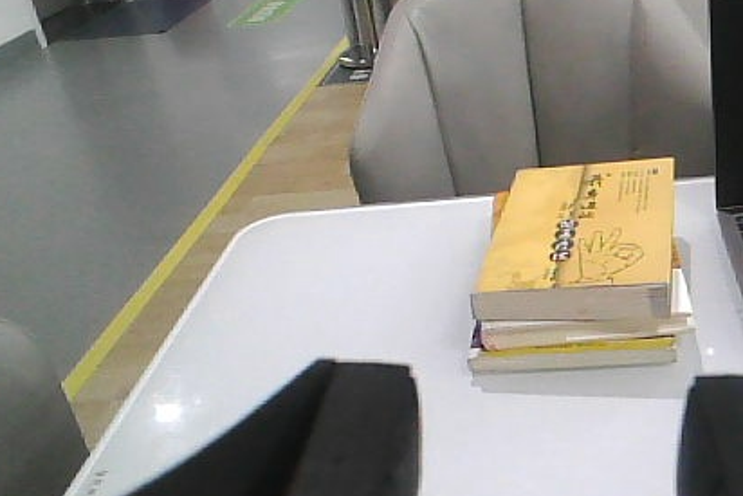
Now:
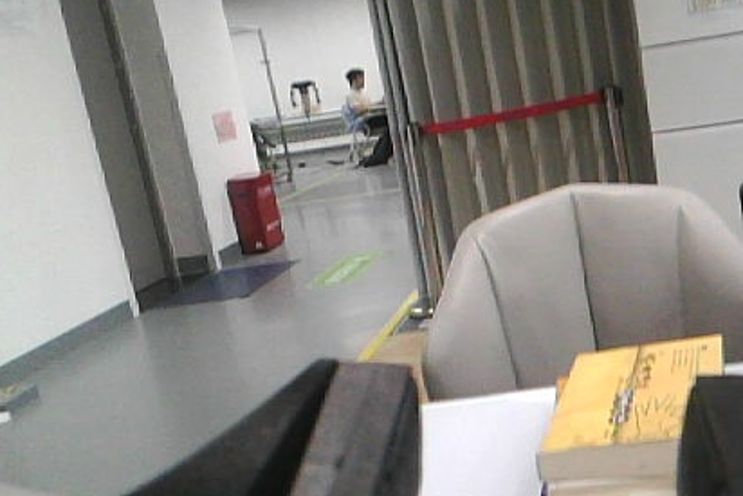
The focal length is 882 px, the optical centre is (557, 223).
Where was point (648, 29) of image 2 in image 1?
out of view
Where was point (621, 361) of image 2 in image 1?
[564, 181]
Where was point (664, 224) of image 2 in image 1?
[617, 9]
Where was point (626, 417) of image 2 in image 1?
[568, 254]
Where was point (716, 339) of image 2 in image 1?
[668, 162]
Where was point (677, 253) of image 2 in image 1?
[629, 44]
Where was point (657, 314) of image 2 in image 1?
[603, 109]
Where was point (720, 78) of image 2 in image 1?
out of view
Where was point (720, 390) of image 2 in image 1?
on the gripper
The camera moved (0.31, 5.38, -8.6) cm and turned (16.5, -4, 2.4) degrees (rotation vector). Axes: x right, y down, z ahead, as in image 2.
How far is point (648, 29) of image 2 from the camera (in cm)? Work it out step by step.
Same point in image 1: out of view, so can't triangulate
Depth by eye ~ 332.5 cm
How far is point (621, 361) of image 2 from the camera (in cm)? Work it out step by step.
Same point in image 1: (564, 181)
Lens distortion: small
Corrected for the turn = (564, 181) rotated by (-16.5, 4, -2.4) degrees = (631, 438)
Shift in y = 438 - 361 = 77 px
Pixels from centre = 438 - 223 = 215 px
Depth = (focal length * move down - pixels from centre * move ahead) / shift = (882 * 5.38 - 215 * (-8.6)) / 77 = (4745.16 - (-1849)) / 77 = 6594.16 / 77 = 85.6 cm
